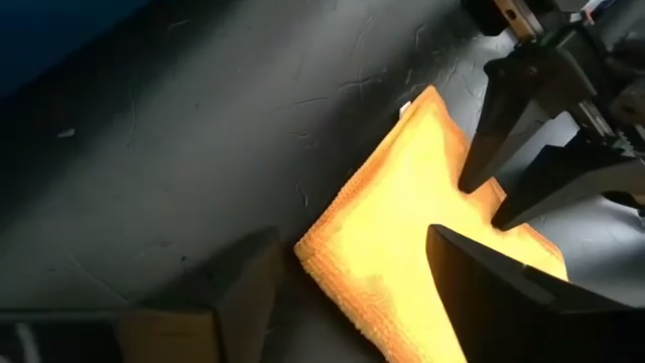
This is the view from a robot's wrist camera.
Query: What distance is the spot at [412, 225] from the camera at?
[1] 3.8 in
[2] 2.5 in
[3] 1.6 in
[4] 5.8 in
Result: 4
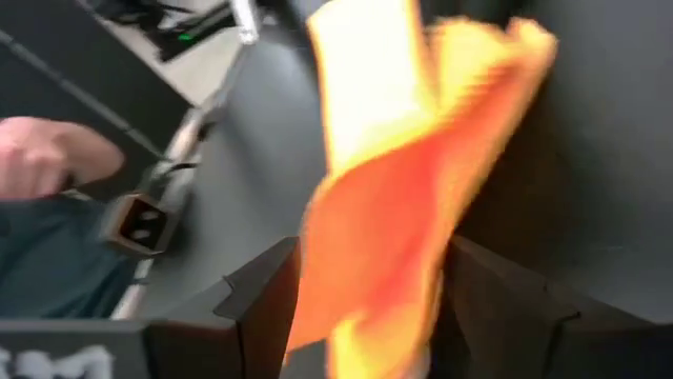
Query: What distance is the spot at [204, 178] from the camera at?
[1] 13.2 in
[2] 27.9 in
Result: 1
